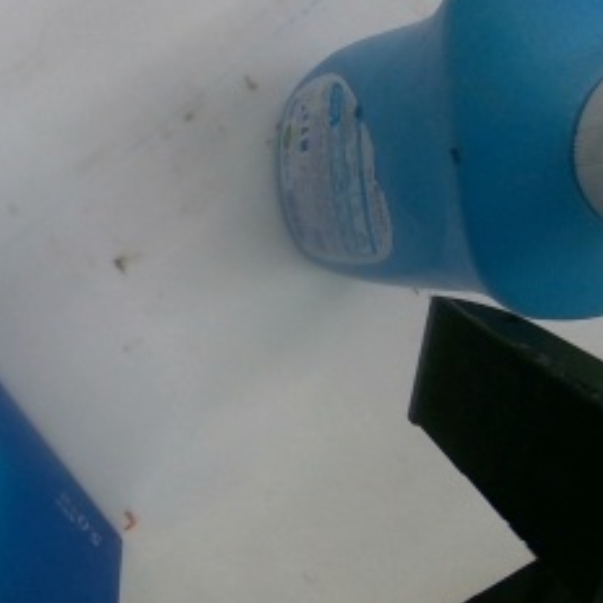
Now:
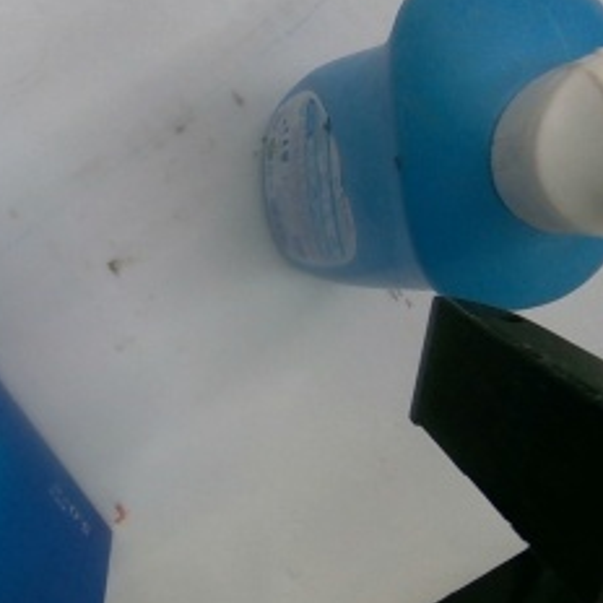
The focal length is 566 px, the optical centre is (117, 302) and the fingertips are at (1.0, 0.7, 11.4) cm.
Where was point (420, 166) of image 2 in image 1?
[483, 159]
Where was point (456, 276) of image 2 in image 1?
[518, 280]
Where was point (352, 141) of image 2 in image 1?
[390, 130]
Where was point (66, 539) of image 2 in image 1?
[75, 550]
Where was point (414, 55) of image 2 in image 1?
[477, 33]
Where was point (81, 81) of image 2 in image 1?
[83, 67]
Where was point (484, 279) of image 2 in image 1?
[552, 283]
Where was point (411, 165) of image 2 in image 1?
[473, 157]
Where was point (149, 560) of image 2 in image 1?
[162, 568]
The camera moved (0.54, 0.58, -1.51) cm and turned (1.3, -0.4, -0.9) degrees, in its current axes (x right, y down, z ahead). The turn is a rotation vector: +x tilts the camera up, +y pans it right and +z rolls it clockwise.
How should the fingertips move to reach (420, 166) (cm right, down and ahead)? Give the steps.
In image 1: (483, 159)
Lens distortion: small
Corrected for the turn = (483, 159) rotated by (-1.3, 0.4, 0.9) degrees = (489, 178)
Shift in x = 489 - 420 = 69 px
Pixels from centre = 489 - 117 = 372 px
Depth = (focal length · move right - pixels from centre · move ahead) / shift = (566 · 0.54 - 372 · (-1.51)) / 69 = (305.64 - (-561.72)) / 69 = 867.36 / 69 = 12.6 cm
Right of the camera = (x - centre x) · depth / focal length = (420 - 117) · 12.6 / 566 = 6.7 cm
Down from the camera = (y - centre y) · depth / focal length = (166 - 302) · 12.6 / 566 = -3.0 cm
Offset = (right, down, depth) - fingertips = (6.7, -3.0, 12.6) - (1.0, 0.7, 11.4) = (5.7, -3.7, 1.2) cm
Between the fingers? no
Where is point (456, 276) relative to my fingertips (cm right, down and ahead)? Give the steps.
In image 1: (518, 280)
Lens distortion: small
Corrected for the turn = (518, 280) rotated by (-1.3, 0.4, 0.9) degrees = (524, 299)
Shift in x = 524 - 456 = 68 px
Pixels from centre = 524 - 117 = 407 px
Depth = (focal length · move right - pixels from centre · move ahead) / shift = (566 · 0.54 - 407 · (-1.51)) / 68 = (305.64 - (-614.57)) / 68 = 920.21 / 68 = 13.5 cm
Right of the camera = (x - centre x) · depth / focal length = (456 - 117) · 13.5 / 566 = 8.1 cm
Down from the camera = (y - centre y) · depth / focal length = (276 - 302) · 13.5 / 566 = -0.6 cm
Offset = (right, down, depth) - fingertips = (8.1, -0.6, 13.5) - (1.0, 0.7, 11.4) = (7.1, -1.3, 2.1) cm
Between the fingers? no
